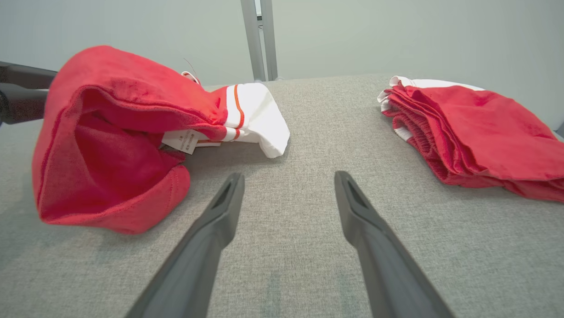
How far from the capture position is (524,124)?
237 mm

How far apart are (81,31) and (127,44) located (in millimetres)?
131

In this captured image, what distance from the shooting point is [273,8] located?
604mm

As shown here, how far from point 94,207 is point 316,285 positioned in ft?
0.54

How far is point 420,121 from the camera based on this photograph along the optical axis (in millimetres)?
220

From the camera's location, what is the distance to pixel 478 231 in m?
0.17

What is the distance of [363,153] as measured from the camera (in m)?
0.24

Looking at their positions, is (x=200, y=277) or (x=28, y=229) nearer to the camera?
(x=200, y=277)

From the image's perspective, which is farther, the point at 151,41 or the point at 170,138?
the point at 151,41

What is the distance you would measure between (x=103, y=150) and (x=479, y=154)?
0.28 metres

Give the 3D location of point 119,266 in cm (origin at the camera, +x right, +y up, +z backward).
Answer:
(-12.5, -8.3, -16.9)

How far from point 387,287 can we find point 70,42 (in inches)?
37.34

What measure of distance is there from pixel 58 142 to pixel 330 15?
67.1cm

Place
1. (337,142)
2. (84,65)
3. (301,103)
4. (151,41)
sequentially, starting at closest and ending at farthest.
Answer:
1. (84,65)
2. (337,142)
3. (301,103)
4. (151,41)

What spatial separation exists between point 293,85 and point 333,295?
32.7 centimetres

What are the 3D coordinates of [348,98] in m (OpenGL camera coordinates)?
(0.098, 0.088, -0.334)

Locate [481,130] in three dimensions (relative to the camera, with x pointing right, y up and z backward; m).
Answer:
(0.192, 0.028, -0.214)

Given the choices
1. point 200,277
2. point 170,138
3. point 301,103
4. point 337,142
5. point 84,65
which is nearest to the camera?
point 200,277

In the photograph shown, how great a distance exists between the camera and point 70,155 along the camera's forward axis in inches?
5.19

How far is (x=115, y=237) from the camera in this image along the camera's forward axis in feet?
0.61

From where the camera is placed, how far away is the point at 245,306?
0.15 metres

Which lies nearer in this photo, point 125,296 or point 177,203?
point 125,296

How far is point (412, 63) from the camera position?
69.2 cm
